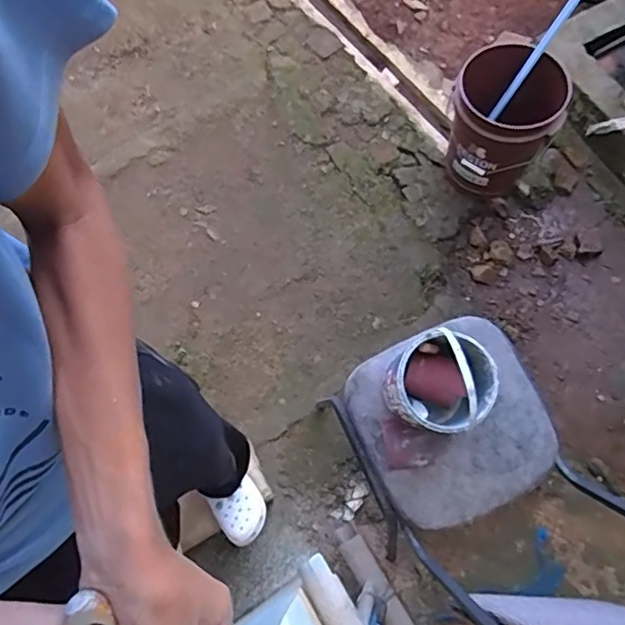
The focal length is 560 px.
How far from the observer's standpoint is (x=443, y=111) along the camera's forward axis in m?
1.961

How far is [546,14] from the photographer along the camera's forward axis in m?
2.077

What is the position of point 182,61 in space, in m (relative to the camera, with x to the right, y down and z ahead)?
(-0.474, -0.913, 2.044)

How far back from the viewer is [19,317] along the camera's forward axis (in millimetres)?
326

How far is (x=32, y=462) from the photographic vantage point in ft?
1.344

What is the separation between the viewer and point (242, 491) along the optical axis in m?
1.357

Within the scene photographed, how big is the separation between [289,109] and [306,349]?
873mm

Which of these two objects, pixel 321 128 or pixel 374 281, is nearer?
pixel 374 281

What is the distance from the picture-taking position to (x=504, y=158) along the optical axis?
5.308 ft

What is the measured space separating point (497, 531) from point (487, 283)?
2.433 feet

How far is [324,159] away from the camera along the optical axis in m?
1.919

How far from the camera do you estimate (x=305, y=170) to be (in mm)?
1909

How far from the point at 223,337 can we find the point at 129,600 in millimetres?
1404

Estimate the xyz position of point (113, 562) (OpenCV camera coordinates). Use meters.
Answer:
(-0.123, 0.155, 0.348)

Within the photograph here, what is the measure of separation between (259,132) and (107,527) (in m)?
1.779

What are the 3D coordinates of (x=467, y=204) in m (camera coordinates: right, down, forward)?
(0.515, -0.358, 1.859)

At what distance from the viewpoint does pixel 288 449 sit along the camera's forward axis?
1614 millimetres

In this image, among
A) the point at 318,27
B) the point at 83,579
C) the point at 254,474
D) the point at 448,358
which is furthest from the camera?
the point at 318,27

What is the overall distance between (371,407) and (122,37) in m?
1.712

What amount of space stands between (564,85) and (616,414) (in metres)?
0.941

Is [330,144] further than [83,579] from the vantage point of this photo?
Yes

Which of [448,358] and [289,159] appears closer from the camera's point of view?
[448,358]

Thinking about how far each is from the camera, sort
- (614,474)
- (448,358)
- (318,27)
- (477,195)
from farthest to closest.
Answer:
(318,27)
(477,195)
(614,474)
(448,358)
